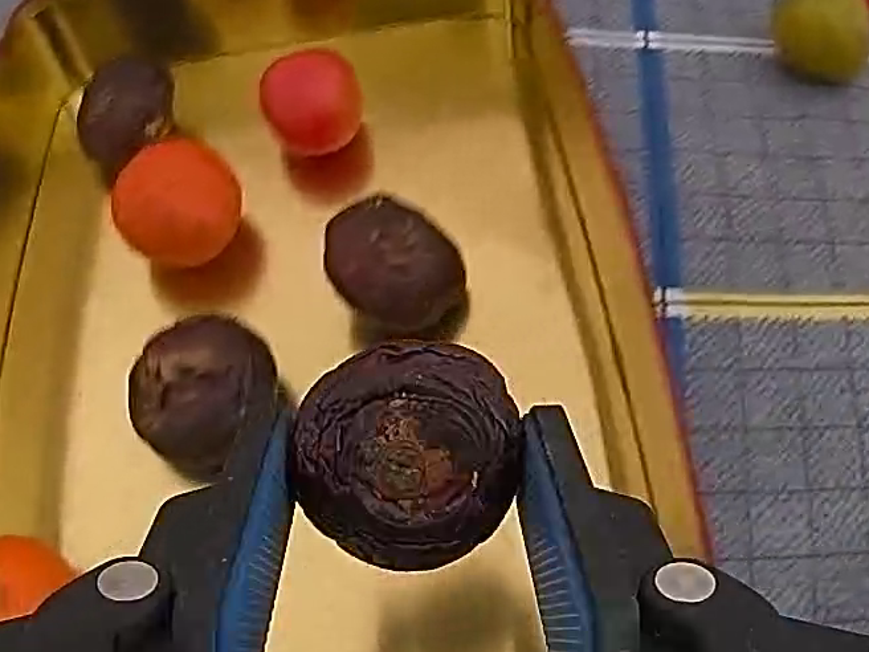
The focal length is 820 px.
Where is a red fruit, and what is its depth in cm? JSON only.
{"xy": [305, 90], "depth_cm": 24.3}
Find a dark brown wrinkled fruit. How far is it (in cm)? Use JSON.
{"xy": [408, 437], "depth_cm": 10.7}
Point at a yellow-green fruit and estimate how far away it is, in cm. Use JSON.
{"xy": [820, 19], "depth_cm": 23.7}
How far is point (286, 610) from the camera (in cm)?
17.5
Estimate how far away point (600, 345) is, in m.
0.21
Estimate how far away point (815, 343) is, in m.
0.20
